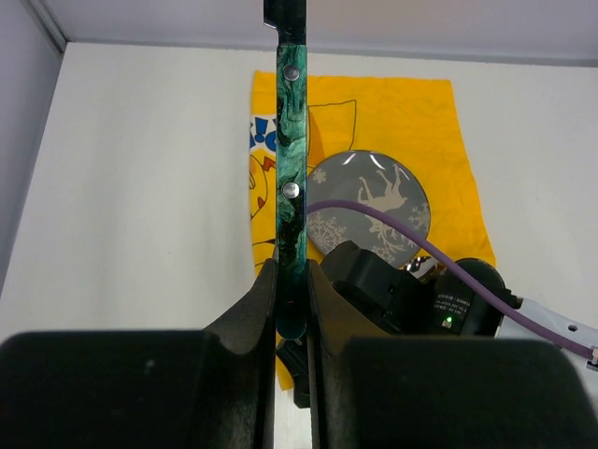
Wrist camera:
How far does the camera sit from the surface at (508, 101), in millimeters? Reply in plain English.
The surface at (508, 101) is at a depth of 710 mm.
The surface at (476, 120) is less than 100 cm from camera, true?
yep
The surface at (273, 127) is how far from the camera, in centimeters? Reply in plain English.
In camera coordinates, the surface at (273, 127) has a depth of 64.2 cm.
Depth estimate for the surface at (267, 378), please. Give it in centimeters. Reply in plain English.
Seen from the camera, the surface at (267, 378) lies at a depth of 8.8 cm.
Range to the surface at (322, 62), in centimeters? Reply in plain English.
The range from the camera to the surface at (322, 62) is 70.5 cm.
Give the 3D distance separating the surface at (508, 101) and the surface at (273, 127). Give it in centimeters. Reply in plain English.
The distance from the surface at (508, 101) to the surface at (273, 127) is 46.5 cm.
